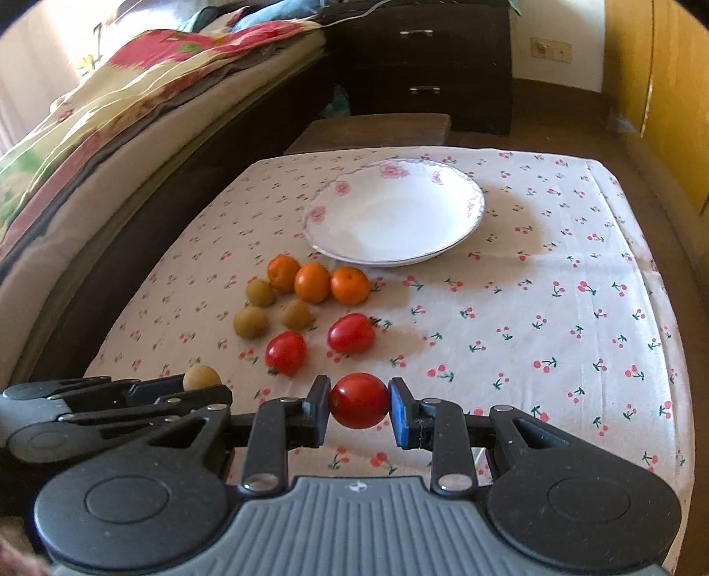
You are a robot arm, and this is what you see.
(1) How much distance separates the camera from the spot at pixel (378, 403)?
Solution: 4.9 inches
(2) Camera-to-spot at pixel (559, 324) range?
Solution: 8.9 inches
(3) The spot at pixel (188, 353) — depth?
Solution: 11.0 inches
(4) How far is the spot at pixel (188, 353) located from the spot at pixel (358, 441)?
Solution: 7.1 inches
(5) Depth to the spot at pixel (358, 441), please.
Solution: 8.2 inches
